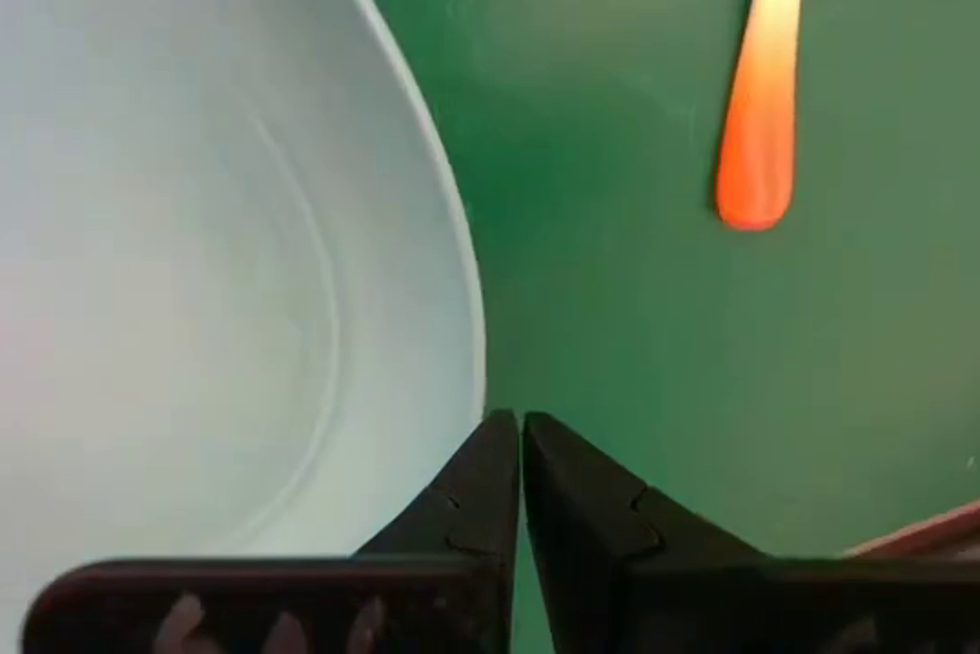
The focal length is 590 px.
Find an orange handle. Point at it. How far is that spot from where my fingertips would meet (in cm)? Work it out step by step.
Where the fingertips would meet: at (522, 435), depth ≈ 11.0 cm
Orange handle: at (756, 164), depth ≈ 13.9 cm
Ahead = object depth − fingertip depth = 13.9 − 11.0 = 2.9 cm
Right of the fingertips ≈ 5.8 cm
Down from the fingertips ≈ -5.9 cm
Total distance = √(ahead² + right² + down²) = √(2.9² + 5.8² + (-5.9)²) = 8.8 cm
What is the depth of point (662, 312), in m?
0.158
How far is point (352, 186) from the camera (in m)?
0.133
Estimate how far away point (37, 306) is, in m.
0.145
